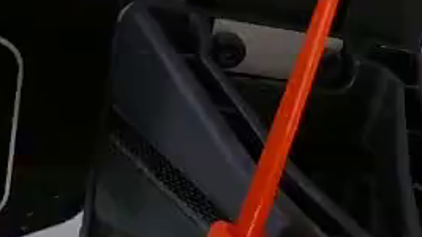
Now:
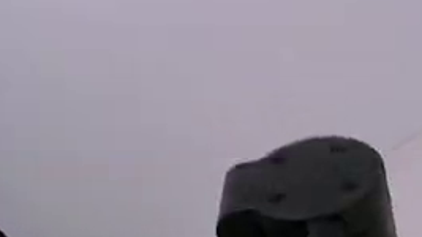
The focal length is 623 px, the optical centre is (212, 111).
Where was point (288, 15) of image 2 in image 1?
hidden
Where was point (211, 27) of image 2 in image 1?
hidden
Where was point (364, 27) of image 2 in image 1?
hidden
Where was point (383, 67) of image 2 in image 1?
hidden
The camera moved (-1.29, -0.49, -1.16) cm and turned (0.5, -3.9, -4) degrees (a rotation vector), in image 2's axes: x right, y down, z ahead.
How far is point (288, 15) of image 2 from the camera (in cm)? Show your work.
In image 1: hidden, so can't triangulate
Depth by eye ≈ 79.8 cm
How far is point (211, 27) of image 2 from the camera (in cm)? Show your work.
In image 1: hidden, so can't triangulate
Depth by eye ≈ 79.8 cm
